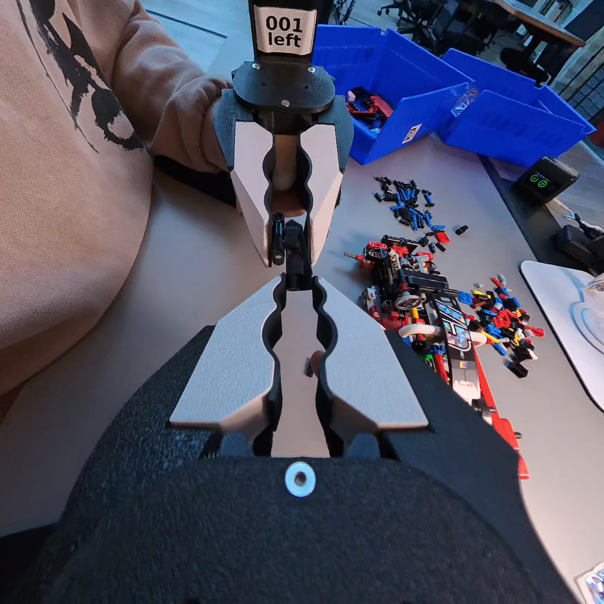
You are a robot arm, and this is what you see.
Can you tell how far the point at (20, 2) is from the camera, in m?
0.146m.

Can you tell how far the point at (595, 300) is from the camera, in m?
0.378m.

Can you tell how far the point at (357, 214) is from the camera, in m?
0.356m.

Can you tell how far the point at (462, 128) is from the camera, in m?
0.518m.

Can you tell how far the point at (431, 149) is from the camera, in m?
0.521m.

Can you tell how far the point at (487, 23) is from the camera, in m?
2.505m.

